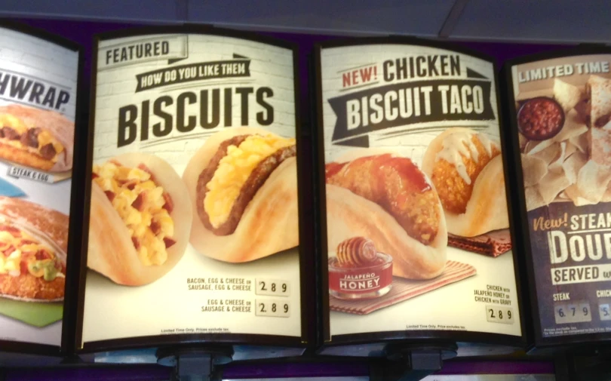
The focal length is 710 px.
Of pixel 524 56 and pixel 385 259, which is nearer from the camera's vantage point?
pixel 385 259

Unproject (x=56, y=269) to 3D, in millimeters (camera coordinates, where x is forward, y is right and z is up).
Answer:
(1706, -603, -192)

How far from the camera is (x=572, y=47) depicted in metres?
2.04

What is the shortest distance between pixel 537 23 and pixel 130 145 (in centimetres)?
151

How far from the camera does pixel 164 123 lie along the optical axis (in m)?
1.77

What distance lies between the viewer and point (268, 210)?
5.71 feet

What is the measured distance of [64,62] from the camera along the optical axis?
1884 mm

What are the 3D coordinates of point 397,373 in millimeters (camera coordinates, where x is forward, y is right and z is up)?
(1771, 230, -460)

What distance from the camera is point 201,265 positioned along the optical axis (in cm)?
166

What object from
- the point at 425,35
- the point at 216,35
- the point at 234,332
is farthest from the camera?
the point at 425,35

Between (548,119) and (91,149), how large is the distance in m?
1.23

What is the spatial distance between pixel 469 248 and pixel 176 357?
2.51 feet

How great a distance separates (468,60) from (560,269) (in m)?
0.62

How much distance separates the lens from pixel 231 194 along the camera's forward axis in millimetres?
1729

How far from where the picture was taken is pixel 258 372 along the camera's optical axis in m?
1.89

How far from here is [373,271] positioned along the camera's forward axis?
1.71 meters

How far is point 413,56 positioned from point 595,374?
98 centimetres

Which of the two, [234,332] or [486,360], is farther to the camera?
[486,360]

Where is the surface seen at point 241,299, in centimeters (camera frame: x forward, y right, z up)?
(162, -15, -25)

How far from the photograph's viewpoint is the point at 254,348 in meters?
1.64

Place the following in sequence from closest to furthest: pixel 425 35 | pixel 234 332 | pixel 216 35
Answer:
pixel 234 332, pixel 216 35, pixel 425 35

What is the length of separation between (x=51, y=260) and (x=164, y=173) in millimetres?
341
